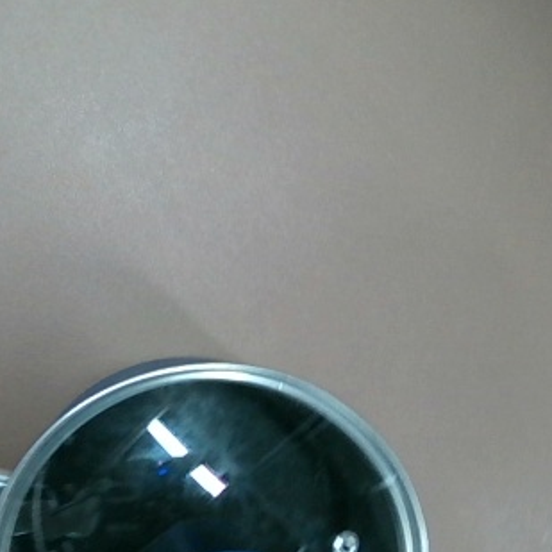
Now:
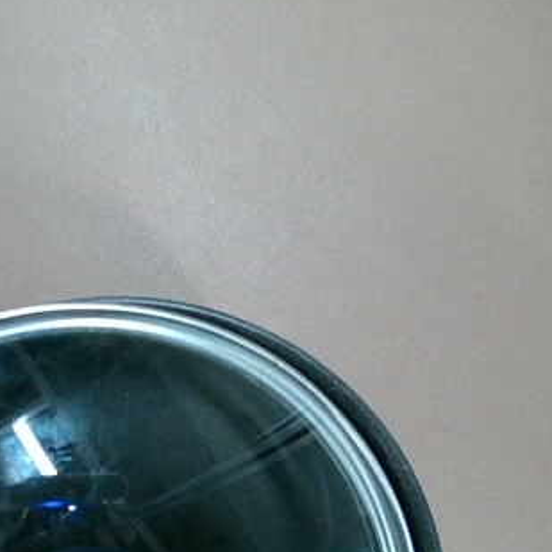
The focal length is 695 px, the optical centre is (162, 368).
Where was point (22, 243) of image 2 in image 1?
[66, 316]
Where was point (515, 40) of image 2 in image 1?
[407, 96]
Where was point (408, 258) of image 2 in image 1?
[353, 273]
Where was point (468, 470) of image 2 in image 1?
[422, 419]
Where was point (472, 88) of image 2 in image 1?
[381, 138]
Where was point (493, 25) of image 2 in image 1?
[389, 88]
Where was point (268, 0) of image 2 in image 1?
[218, 99]
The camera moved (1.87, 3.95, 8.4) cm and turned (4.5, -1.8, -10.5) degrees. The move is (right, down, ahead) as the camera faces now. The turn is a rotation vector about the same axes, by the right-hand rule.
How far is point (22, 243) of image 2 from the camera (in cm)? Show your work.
In image 1: (66, 316)
Lens distortion: small
With the camera's turn undone = (66, 316) rotated by (-4.5, 1.8, 10.5) degrees = (94, 356)
Disparity in y = 356 - 243 = 113 px
Pixels from centre = 356 - 368 = -12 px
Depth = (focal length * move down - pixels from centre * move ahead) / disparity = (695 * 3.95 - (-12) * 8.4) / 113 = (2745.25 - (-100.8)) / 113 = 2846.05 / 113 = 25.2 cm
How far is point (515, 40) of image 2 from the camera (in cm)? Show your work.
In image 1: (407, 96)
Lens distortion: small
With the camera's turn undone = (407, 96) rotated by (-4.5, 1.8, 10.5) degrees = (466, 204)
Disparity in y = 204 - 40 = 164 px
Pixels from centre = 204 - 368 = -164 px
Depth = (focal length * move down - pixels from centre * move ahead) / disparity = (695 * 3.95 - (-164) * 8.4) / 164 = (2745.25 - (-1377.6)) / 164 = 4122.85 / 164 = 25.1 cm
